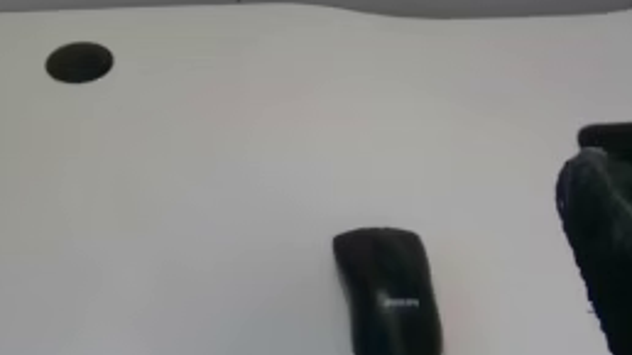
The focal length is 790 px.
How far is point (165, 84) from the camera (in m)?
0.670
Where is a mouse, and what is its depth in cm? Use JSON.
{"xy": [380, 255], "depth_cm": 49.8}
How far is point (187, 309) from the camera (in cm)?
51.0
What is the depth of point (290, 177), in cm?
59.1
